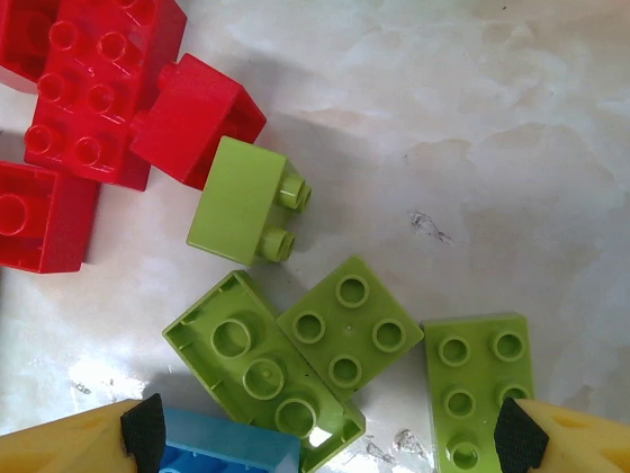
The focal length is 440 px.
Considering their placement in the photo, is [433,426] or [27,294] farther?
[27,294]

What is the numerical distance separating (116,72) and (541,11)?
0.137 metres

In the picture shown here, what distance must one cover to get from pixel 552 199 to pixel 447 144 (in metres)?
0.038

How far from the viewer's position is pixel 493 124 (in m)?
0.144

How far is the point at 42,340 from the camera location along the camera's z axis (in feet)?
0.519

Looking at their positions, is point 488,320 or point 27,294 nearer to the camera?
point 488,320

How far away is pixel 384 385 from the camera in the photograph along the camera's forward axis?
145 millimetres

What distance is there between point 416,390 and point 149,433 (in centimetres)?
8.7

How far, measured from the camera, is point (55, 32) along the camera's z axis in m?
0.137

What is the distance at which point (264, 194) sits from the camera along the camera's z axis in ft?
0.391

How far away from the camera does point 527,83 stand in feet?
0.472

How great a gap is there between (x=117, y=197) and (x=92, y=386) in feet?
0.221

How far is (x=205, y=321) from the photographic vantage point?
144 millimetres

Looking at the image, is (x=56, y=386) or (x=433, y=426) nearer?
(x=433, y=426)

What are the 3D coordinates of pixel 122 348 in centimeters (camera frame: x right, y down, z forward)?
(-6.8, 3.9, 15.5)

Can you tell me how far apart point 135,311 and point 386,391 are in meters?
0.091

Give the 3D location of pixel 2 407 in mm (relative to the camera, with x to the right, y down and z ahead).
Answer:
(-113, 62, 159)

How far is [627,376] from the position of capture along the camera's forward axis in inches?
5.37

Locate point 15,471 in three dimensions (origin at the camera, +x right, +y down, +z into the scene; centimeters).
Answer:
(-4.9, 3.9, 7.2)

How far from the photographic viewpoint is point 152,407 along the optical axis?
9.1 centimetres
